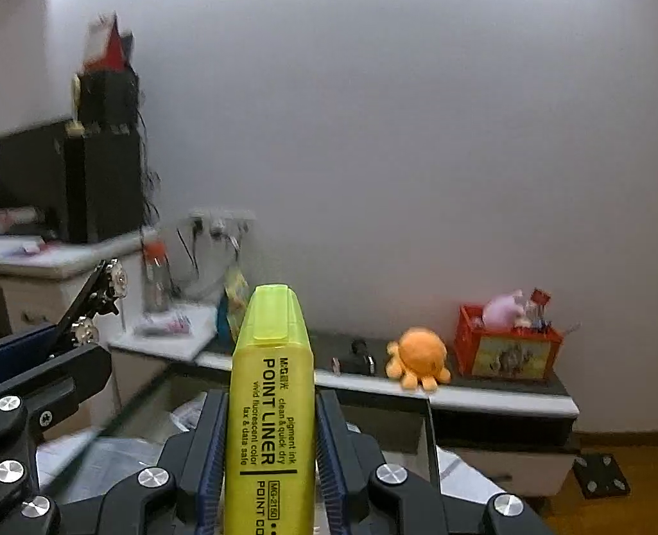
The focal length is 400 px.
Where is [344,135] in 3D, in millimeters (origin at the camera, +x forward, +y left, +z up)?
(1217, -58, 419)

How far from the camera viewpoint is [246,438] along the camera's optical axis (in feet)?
0.299

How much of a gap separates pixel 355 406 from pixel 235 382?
293mm

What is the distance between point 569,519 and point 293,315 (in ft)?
4.690

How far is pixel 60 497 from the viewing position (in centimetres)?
19.3

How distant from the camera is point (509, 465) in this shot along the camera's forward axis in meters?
0.969

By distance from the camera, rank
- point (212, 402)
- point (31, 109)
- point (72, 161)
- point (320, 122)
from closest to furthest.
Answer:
point (212, 402) → point (72, 161) → point (320, 122) → point (31, 109)

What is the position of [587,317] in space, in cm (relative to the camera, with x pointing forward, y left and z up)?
(124.2, -97.6, -15.6)

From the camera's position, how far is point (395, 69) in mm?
1145

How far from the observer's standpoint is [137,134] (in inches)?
46.69

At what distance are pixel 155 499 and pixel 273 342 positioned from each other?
0.062 meters

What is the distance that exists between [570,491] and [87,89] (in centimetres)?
213.9

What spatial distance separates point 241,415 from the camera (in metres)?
0.097

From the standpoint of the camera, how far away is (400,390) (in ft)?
3.360

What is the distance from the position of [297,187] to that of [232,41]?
570mm

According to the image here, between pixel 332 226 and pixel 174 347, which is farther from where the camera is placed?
pixel 332 226

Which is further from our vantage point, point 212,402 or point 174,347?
point 174,347

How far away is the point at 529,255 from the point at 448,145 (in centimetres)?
45.3

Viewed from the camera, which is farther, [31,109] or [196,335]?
[31,109]

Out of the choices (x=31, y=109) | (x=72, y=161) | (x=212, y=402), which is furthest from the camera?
(x=31, y=109)

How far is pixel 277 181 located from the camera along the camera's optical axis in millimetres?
1278

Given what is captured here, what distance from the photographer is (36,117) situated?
132.3cm

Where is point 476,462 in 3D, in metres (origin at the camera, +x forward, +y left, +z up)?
(0.978, -0.440, -0.537)
